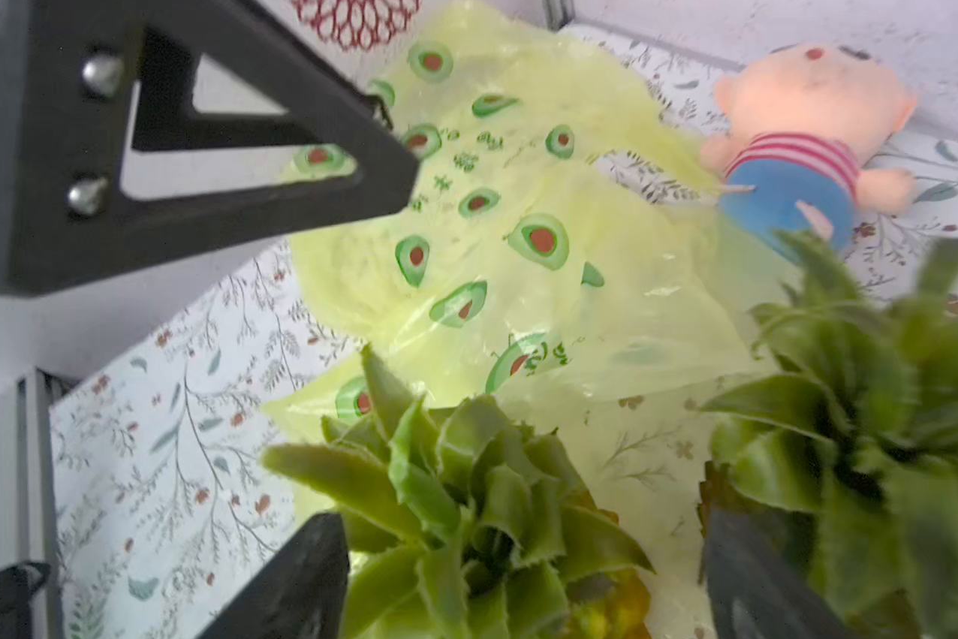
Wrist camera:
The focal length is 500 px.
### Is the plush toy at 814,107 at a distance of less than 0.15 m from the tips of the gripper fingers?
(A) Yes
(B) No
(B) No

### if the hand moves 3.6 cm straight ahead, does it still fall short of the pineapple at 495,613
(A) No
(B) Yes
(A) No

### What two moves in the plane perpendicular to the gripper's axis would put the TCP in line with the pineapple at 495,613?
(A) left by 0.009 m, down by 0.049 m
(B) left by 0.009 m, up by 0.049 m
(A) left by 0.009 m, down by 0.049 m

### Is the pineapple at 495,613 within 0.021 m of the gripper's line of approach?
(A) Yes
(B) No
(B) No

